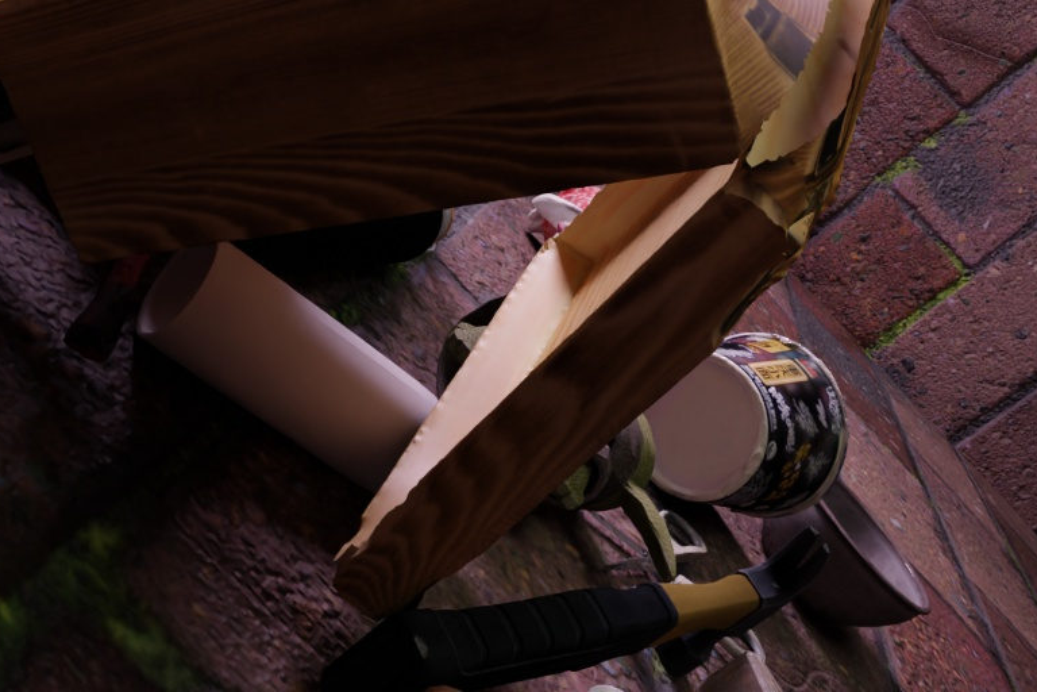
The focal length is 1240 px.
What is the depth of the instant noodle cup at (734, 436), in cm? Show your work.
Edge pixels: (646, 418), (846, 418)
Actual size ≈ 14.4 cm
Size in pixels = 846 - 646 = 200 px
Depth = focal length * actual size / size in pixels = 1240 * 14.4 / 200 = 89.3 cm
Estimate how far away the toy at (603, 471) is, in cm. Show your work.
Edge pixels: (441, 347), (672, 543)
Actual size ≈ 16.7 cm
Size in pixels = sqrt((672 - 441)^2 + (543 - 347)^2) = 303 px
Depth = focal length * actual size / size in pixels = 1240 * 16.7 / 303 = 68.3 cm
